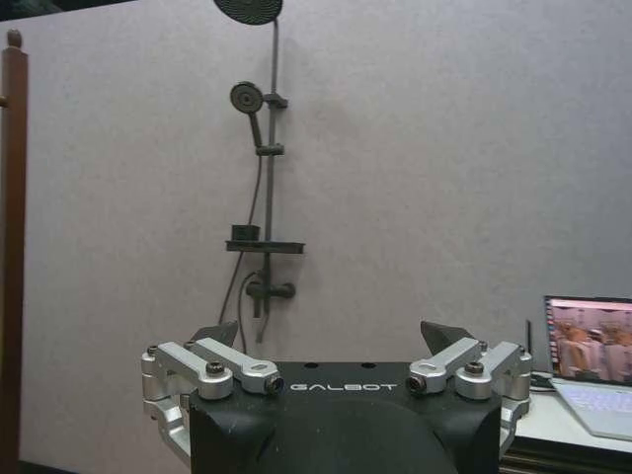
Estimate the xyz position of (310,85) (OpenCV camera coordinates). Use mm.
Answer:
(-5, -578, 1456)

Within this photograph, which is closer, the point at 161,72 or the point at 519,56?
the point at 519,56

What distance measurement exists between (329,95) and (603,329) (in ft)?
3.711

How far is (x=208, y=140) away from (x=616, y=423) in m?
1.521

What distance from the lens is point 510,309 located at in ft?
4.112

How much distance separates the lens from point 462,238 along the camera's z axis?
1.298 metres

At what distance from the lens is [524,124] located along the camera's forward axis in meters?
1.254

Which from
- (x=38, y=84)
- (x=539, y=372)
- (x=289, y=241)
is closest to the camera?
(x=539, y=372)

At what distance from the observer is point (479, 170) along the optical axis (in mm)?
1288

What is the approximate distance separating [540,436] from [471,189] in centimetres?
77.5

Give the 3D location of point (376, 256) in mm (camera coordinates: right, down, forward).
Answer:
(230, 63, 1374)

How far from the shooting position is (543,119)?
1239 millimetres

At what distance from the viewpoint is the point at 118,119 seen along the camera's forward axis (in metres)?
1.690

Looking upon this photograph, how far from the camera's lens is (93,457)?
1.682 m

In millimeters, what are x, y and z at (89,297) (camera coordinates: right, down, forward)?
(-991, 265, 1709)

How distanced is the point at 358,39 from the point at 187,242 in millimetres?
1024

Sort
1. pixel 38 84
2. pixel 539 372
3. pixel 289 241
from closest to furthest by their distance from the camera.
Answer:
pixel 539 372
pixel 289 241
pixel 38 84

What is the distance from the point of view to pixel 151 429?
158.6cm

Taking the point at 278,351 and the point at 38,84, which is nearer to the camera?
the point at 278,351

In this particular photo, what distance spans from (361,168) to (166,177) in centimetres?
82.1

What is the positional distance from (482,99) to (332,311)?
35.26 inches

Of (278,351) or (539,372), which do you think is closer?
(539,372)

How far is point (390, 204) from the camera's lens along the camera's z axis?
4.478 ft
